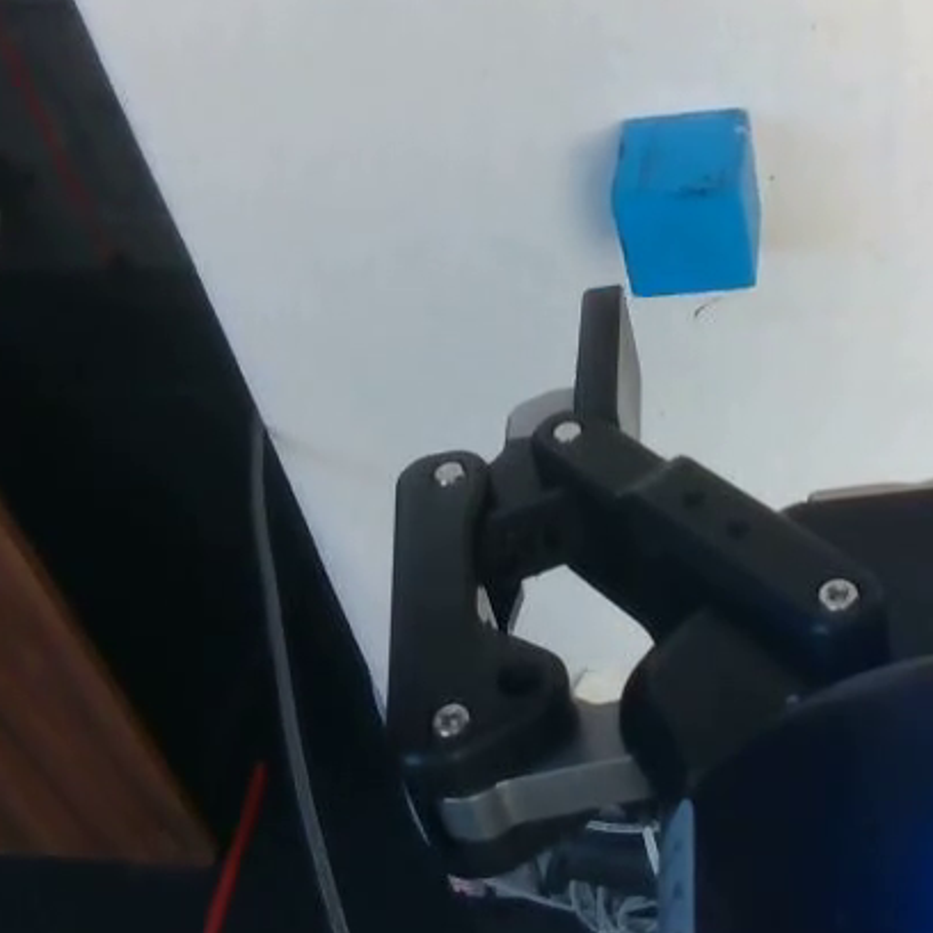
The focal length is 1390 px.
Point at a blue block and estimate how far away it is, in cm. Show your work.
Pixel: (689, 200)
Edges: (676, 115), (694, 293)
Span in pixels = sqrt((694 - 676)^2 + (293 - 115)^2) = 179 px
Physical span: about 6.8 cm
Distance = focal length * physical span / span in pixels = 1390 * 6.8 / 179 = 52.8 cm
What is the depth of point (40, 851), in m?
1.11
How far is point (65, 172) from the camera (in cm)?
150.8
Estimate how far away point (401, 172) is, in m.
0.57
